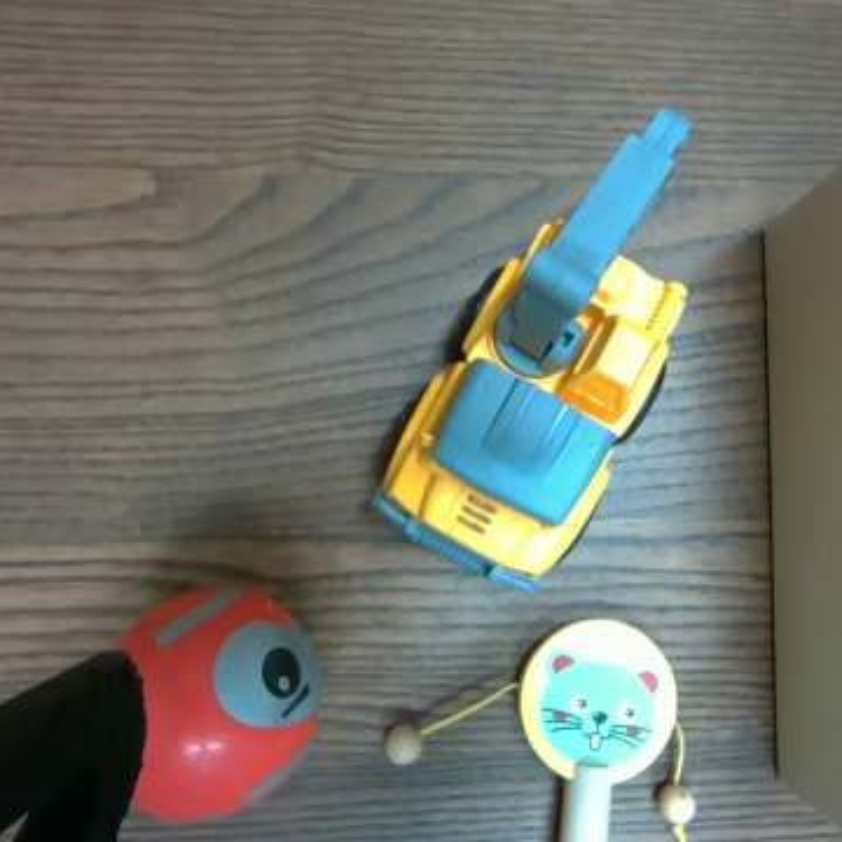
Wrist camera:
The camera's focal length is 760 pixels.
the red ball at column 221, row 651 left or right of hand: left
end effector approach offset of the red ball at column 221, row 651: 7.3 cm
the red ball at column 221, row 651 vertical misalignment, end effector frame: down 6.2 cm
